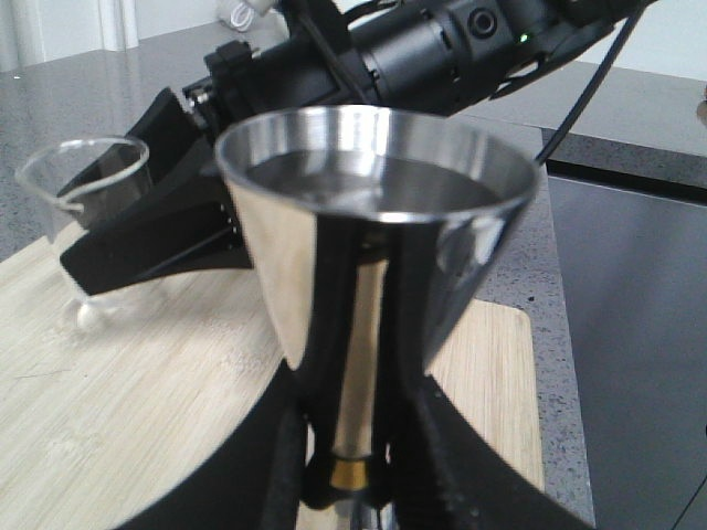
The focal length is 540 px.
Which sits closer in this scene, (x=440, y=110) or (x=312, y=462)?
(x=312, y=462)

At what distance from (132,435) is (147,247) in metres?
0.072

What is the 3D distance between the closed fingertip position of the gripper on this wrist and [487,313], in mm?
196

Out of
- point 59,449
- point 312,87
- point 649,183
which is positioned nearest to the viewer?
point 59,449

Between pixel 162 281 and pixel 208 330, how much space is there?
0.050m

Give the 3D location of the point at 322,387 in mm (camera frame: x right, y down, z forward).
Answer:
(-5, 23, 85)

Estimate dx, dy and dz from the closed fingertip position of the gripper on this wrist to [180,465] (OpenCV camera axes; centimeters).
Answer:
(-6.2, 4.7, 8.1)

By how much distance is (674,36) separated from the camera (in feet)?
3.487

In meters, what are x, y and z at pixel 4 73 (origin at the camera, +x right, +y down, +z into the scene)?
(-0.408, -0.198, 0.642)

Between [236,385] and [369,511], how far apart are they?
0.465 ft

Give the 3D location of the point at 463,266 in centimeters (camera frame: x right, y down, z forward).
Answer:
(1.4, 0.3, 7.1)

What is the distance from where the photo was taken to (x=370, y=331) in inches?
2.93

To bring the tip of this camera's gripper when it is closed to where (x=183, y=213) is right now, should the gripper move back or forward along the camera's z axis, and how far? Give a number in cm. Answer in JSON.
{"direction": "forward", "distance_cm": 10.2}

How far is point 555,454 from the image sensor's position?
0.789ft

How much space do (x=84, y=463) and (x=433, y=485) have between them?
6.63 inches

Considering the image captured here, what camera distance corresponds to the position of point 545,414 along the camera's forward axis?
0.856ft

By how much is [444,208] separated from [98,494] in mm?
161

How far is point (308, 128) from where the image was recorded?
99 millimetres

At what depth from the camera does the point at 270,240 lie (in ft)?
0.230

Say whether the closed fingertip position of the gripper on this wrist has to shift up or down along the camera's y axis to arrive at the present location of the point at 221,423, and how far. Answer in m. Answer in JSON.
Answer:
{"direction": "down", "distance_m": 0.038}

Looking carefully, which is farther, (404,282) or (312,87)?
(312,87)

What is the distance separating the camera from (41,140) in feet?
1.589

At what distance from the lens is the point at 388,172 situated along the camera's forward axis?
0.104 metres

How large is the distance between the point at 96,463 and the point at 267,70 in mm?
163

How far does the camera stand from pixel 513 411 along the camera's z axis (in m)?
0.238

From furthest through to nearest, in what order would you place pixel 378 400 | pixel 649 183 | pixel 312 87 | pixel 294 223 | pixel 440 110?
pixel 649 183 → pixel 440 110 → pixel 312 87 → pixel 378 400 → pixel 294 223

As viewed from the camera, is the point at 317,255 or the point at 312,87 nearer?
the point at 317,255
